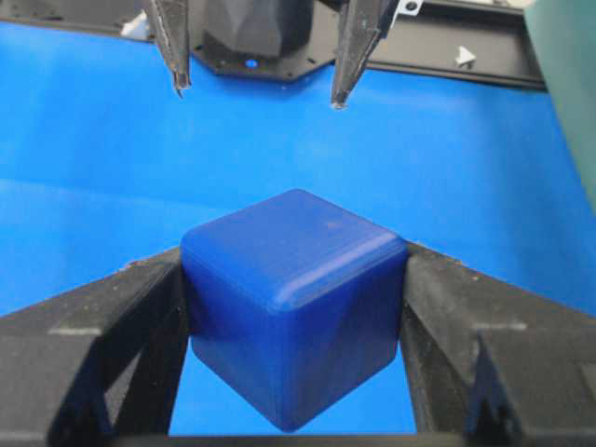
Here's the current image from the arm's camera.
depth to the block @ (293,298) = 11.8 cm
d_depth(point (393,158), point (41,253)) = 13.2 cm
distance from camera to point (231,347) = 13.6 cm
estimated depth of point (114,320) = 9.8 cm
